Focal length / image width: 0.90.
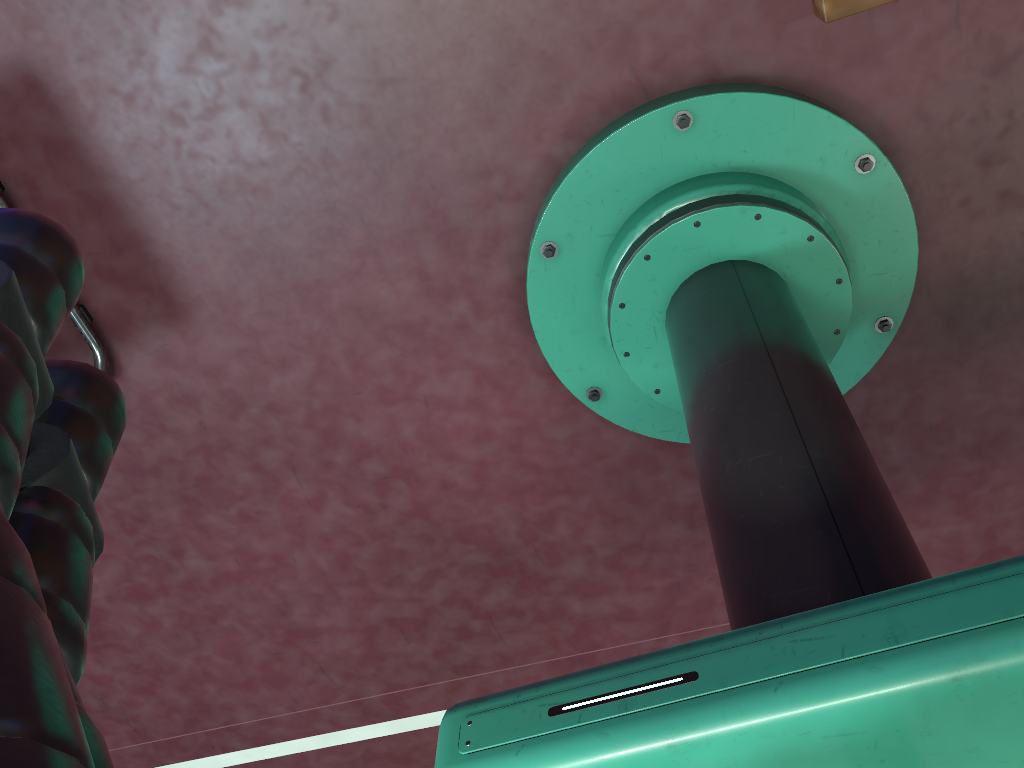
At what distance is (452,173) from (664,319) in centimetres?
35.2

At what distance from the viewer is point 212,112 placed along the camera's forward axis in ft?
4.08

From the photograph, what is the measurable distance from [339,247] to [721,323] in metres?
0.58

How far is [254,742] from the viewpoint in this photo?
194.1 cm

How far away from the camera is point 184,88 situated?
122.7 centimetres

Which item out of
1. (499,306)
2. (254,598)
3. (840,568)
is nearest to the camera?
(840,568)

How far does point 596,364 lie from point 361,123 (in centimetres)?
47.5

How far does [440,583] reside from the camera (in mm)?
1682

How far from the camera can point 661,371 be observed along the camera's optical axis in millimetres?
1267

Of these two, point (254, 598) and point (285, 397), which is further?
point (254, 598)

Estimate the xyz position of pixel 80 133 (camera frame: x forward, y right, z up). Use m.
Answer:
(1.265, -0.587, 0.341)

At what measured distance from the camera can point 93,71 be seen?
4.003 feet

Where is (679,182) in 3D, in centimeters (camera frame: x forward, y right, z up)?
(122.2, 22.0, 26.5)

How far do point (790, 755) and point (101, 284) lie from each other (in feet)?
3.91

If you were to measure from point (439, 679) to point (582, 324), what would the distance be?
0.85 meters

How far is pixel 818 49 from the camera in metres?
1.17

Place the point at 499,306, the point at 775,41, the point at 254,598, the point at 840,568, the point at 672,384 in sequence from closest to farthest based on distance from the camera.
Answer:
1. the point at 840,568
2. the point at 775,41
3. the point at 672,384
4. the point at 499,306
5. the point at 254,598

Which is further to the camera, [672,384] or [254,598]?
[254,598]

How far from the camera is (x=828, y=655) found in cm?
56.4

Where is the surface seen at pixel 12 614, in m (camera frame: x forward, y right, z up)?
(0.062, -0.033, -0.015)

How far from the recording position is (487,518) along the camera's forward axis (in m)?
1.60

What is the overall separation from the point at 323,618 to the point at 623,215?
3.176 ft
